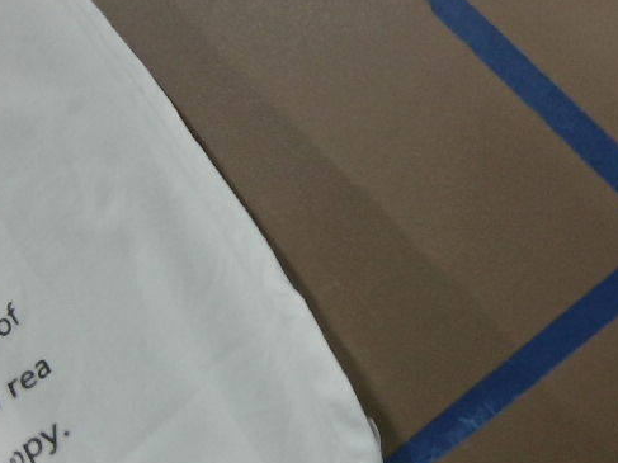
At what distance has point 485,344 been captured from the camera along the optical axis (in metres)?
0.176

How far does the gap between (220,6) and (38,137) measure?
85 mm

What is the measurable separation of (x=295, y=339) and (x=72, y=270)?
8.8cm

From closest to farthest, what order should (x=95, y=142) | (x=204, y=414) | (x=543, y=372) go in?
(x=543, y=372)
(x=204, y=414)
(x=95, y=142)

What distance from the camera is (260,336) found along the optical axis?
0.628ft

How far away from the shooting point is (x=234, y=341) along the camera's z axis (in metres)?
0.194

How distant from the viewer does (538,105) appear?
177mm

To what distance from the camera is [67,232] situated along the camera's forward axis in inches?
8.47

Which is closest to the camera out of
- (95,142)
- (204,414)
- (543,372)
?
(543,372)

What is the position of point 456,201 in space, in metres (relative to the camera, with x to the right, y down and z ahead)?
(0.046, -0.009, 0.182)

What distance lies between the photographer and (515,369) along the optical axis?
0.567 feet

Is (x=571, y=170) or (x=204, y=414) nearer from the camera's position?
(x=571, y=170)

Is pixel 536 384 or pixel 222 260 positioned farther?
pixel 222 260

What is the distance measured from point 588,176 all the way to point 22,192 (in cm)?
19.7

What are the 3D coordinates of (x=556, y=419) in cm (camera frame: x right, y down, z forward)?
(7.1, 5.4, 16.9)

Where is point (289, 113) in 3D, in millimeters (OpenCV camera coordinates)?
(-6, -40, 199)

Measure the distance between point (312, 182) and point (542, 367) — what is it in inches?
3.54

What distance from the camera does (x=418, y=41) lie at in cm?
18.9

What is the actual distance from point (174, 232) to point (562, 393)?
0.435 ft

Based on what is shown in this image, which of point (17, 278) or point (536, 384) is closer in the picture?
point (536, 384)

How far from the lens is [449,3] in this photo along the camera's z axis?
18.7 cm

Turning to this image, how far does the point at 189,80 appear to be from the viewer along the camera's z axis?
0.210 m

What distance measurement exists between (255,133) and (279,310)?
0.200 feet
